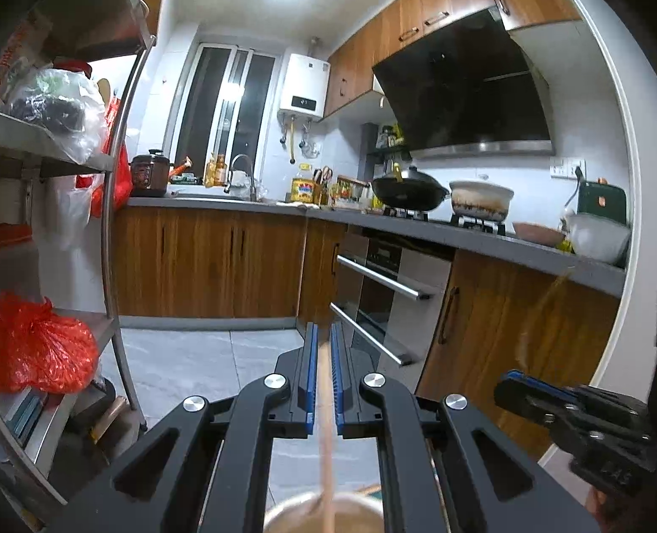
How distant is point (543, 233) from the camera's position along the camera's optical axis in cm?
46.3

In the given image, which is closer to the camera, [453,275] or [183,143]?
[453,275]

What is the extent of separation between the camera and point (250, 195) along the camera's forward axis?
5.734 feet

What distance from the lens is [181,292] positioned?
130.3cm

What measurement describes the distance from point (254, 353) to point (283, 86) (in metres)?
1.858

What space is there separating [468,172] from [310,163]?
123.6 cm

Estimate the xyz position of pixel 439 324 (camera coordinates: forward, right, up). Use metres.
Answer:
(0.616, 0.287, -0.148)

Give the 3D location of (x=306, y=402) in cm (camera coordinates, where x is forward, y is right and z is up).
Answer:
(7.2, -0.6, -4.2)

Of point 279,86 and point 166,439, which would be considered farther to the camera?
point 279,86

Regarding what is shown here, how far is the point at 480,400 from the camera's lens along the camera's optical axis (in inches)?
18.32

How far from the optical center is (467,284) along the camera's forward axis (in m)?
0.545

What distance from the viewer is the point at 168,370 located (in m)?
0.989

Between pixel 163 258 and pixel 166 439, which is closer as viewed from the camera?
pixel 166 439

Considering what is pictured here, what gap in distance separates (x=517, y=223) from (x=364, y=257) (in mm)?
559

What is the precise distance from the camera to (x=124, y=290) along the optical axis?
1.151 m

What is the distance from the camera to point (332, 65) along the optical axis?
63.92 inches

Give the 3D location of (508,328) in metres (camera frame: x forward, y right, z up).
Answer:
(0.435, 0.375, -0.128)

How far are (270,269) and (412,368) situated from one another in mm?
1036

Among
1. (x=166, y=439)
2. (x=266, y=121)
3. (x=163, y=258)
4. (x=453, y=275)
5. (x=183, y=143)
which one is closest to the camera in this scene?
(x=166, y=439)

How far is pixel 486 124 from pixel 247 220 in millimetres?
1308

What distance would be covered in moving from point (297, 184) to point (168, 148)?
1.073 m

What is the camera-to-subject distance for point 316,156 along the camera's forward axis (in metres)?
1.949

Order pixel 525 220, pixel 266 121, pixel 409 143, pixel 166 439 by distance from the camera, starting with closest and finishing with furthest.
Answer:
pixel 166 439 → pixel 525 220 → pixel 409 143 → pixel 266 121
